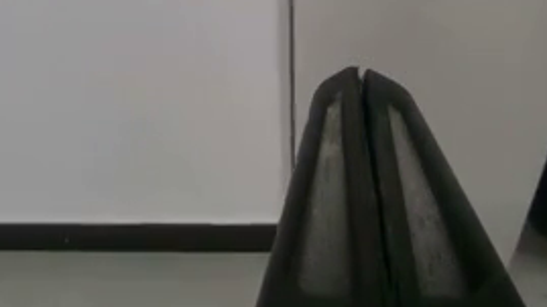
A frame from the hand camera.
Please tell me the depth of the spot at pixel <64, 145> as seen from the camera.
I'd estimate 110.6 centimetres.

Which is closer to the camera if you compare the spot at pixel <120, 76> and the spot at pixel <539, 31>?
The spot at pixel <539, 31> is nearer.

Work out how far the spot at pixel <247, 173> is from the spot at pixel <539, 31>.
Around 65.5 centimetres.

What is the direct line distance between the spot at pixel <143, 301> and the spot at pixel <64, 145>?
Around 32.0 centimetres, point to point.

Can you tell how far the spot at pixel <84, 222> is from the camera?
Close to 124.0 centimetres.

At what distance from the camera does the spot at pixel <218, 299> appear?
121.4 centimetres or so.

